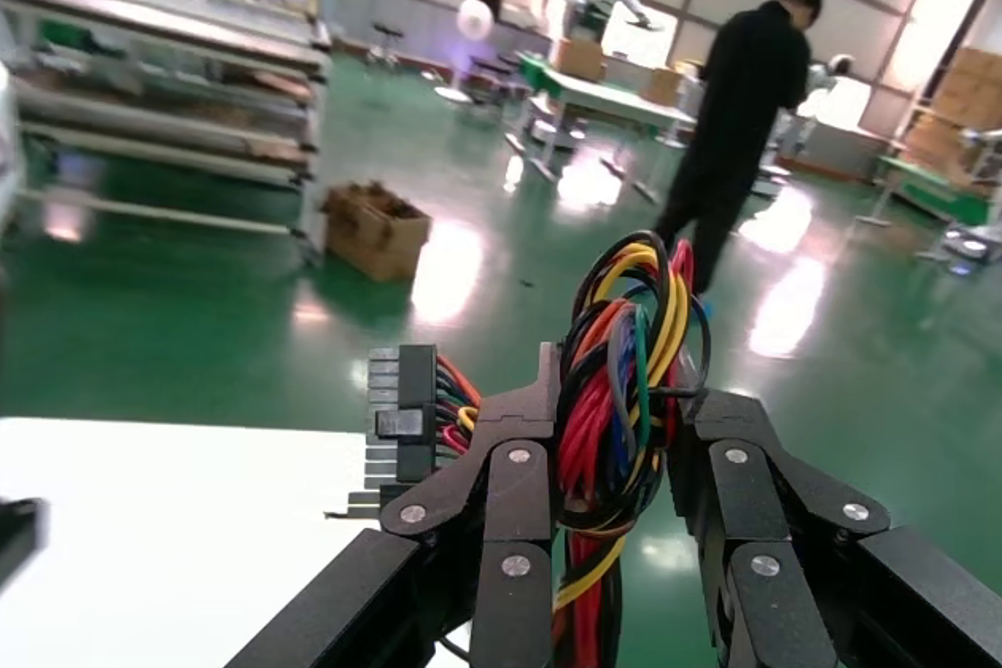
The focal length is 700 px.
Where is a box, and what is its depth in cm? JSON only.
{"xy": [579, 56], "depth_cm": 473.1}
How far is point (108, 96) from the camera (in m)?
2.66
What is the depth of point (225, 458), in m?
0.92
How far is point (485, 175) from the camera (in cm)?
450.8
